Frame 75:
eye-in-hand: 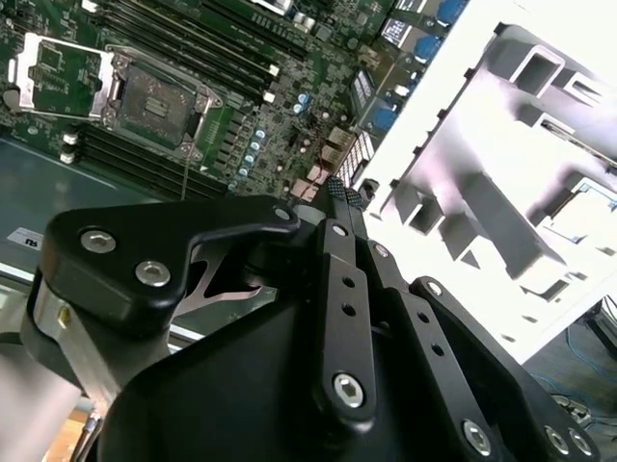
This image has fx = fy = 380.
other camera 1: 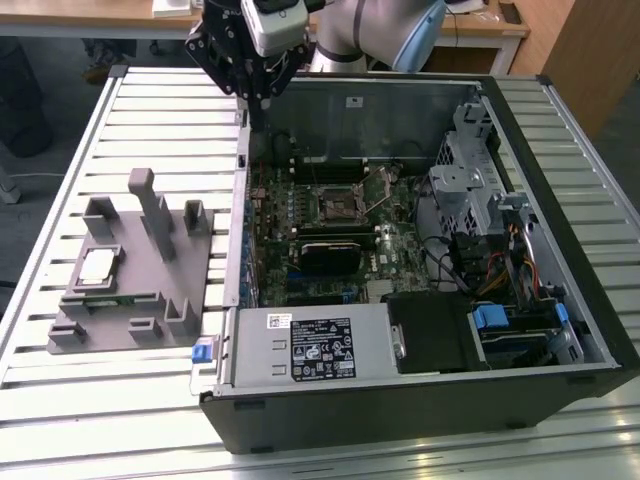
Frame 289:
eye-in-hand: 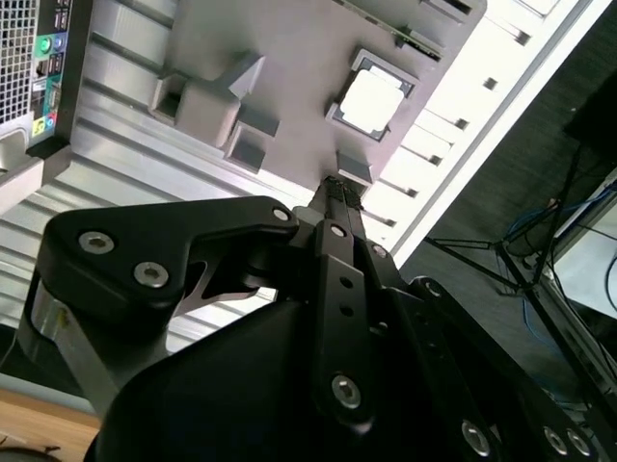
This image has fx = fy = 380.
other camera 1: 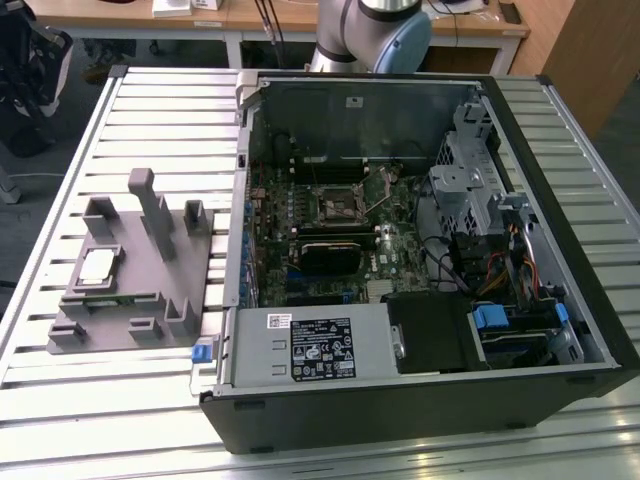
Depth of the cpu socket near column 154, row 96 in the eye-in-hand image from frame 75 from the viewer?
32.9 cm.

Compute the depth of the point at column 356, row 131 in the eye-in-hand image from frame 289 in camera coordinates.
33.6 cm.

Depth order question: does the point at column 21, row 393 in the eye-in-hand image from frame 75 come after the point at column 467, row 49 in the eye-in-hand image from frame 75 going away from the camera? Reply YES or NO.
YES.

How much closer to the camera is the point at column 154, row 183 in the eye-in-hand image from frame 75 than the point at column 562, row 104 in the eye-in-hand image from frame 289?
75.9 cm.

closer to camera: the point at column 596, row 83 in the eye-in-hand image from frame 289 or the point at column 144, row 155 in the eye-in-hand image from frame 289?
The point at column 144, row 155 in the eye-in-hand image from frame 289.

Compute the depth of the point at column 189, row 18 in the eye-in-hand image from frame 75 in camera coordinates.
29.8 cm.

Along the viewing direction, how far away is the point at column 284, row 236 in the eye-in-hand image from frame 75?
10.9 cm.

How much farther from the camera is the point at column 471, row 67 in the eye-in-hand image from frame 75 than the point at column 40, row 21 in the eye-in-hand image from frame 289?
6.1 cm.

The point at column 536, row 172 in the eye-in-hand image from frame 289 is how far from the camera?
125.5 cm.

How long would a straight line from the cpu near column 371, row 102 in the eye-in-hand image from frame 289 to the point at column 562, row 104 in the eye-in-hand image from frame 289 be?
111.3 cm.

